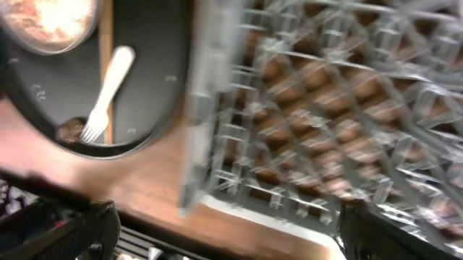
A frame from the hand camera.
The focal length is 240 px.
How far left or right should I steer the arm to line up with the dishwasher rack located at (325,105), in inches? The left/right gap between the gripper fingers and the dishwasher rack located at (325,105) measures 4.5 in to the right.
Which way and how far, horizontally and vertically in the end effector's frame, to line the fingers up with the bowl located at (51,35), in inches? Aligning the claw with the bowl located at (51,35) in the end effector's frame takes 10.5 in to the left and 2.2 in up.
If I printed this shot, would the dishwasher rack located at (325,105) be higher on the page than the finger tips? Yes.
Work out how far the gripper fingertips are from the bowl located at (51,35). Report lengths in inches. Measured at the fingertips, my distance to the bowl located at (51,35) is 15.9 in.
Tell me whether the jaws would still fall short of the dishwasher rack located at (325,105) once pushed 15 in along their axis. No.
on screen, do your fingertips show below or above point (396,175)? In the picture, the fingertips are below point (396,175).
